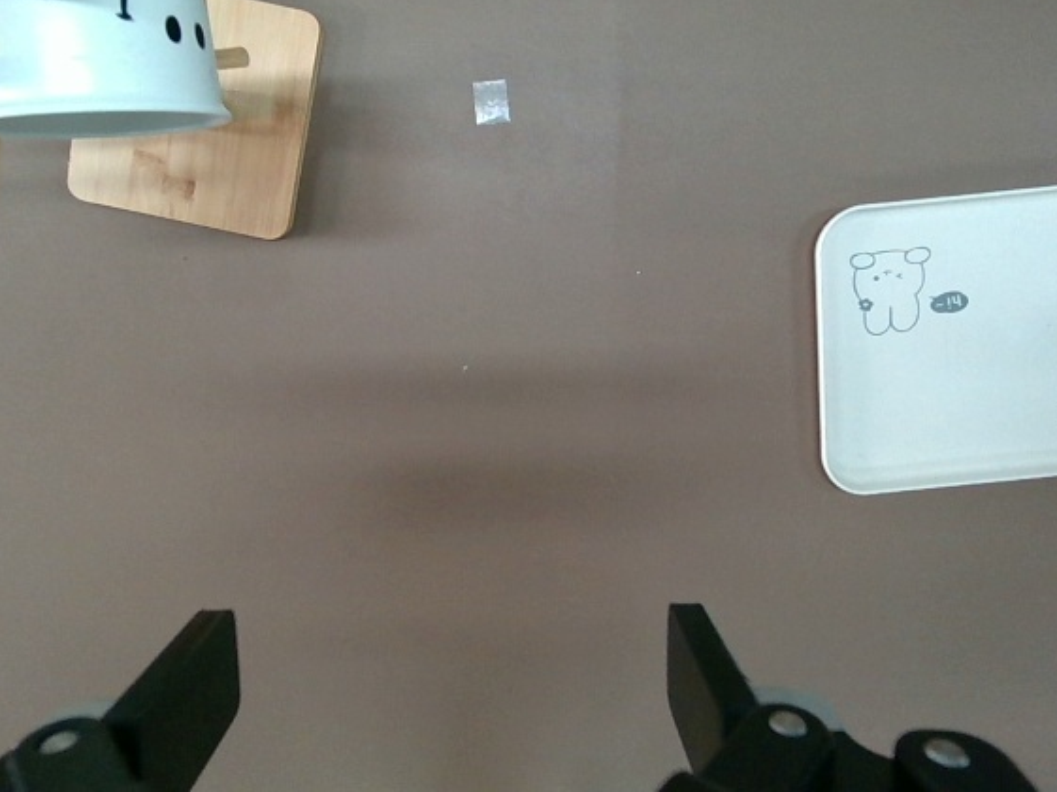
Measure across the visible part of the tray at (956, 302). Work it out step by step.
True size: about 21.8 cm
Opposite edges: (956, 199), (966, 484)
Size in the image = sqrt((966 - 956)^2 + (484 - 199)^2) = 285 px
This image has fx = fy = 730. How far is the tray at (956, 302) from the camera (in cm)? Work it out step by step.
Depth = focal length * true size / size in the image = 730 * 21.8 / 285 = 55.8 cm
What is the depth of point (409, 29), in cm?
51.0
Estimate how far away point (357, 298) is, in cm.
54.1
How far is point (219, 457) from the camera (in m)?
0.56
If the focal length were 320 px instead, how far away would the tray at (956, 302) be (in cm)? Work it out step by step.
Depth = focal length * true size / size in the image = 320 * 21.8 / 285 = 24.5 cm
